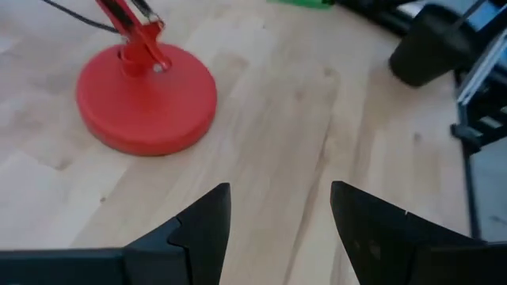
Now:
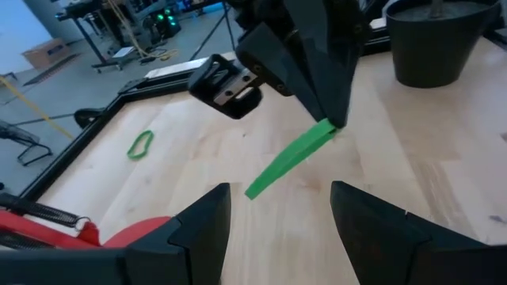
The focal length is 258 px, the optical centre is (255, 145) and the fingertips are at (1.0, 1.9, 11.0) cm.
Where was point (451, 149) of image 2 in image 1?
[386, 125]
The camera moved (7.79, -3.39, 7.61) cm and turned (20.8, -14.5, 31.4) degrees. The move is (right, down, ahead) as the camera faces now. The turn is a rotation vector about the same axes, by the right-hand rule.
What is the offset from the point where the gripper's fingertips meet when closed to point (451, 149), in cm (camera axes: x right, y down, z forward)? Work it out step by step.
In image 1: (386, 125)
Lens distortion: small
Without the rotation = (386, 125) rotated by (-20.8, 14.5, -31.4) degrees = (467, 123)
Shift in y = 123 - 149 = -26 px
Pixels from centre = 123 - 145 = -22 px
Depth = (focal length · move down - pixels from centre · move ahead) / shift = (258 · (-3.39) - (-22) · 7.61) / (-26) = (-874.62 - (-167.42)) / (-26) = -707.2 / (-26) = 27.2 cm
Right of the camera ≈ 21.0 cm
Down from the camera ≈ 0.4 cm
Offset = (right, down, depth) - fingertips = (21.0, 0.4, 27.2) - (1.0, 1.9, 11.0) = (20.0, -1.5, 16.2) cm
Would closing now pinch that exact spot? no
